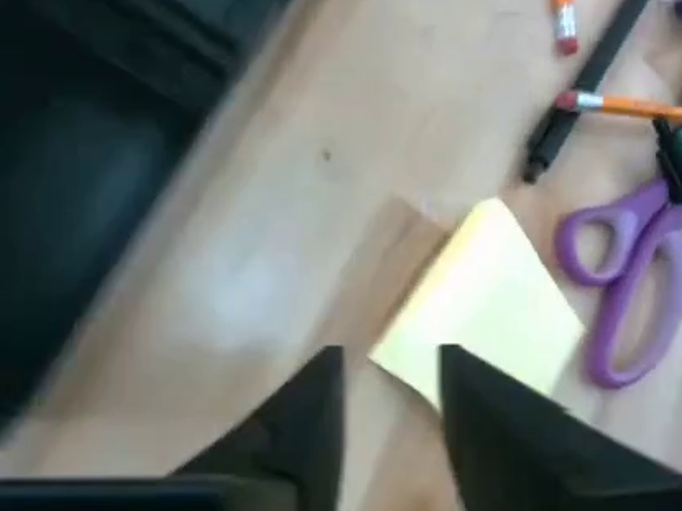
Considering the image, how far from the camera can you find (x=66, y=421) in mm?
149

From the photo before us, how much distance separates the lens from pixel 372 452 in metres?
0.18

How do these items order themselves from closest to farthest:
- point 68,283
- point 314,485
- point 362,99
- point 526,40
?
point 314,485 → point 68,283 → point 362,99 → point 526,40

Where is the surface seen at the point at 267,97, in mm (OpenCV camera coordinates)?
(-25, -54, 184)

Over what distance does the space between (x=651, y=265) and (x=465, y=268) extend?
11.4 centimetres

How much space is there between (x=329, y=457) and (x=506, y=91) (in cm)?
19.3

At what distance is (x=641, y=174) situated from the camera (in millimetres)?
254

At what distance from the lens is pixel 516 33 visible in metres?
0.23

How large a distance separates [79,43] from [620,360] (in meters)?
0.24

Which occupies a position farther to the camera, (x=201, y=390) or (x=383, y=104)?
(x=383, y=104)

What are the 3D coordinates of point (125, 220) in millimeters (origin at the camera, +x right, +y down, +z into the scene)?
(-63, -10, 157)

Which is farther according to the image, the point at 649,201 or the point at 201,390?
the point at 649,201

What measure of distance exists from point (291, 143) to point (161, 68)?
47 millimetres

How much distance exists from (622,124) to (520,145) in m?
0.07

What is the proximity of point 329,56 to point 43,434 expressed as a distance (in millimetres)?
153

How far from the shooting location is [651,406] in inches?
9.45

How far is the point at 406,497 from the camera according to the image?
7.40 inches

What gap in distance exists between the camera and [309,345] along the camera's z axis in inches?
7.09

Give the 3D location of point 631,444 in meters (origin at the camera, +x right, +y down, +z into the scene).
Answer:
(0.131, 0.085, 0.233)

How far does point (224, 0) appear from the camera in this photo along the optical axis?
17.7 cm

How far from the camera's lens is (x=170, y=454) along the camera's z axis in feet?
0.52

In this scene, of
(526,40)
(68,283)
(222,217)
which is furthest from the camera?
(526,40)

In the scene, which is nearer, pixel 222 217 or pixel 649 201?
pixel 222 217
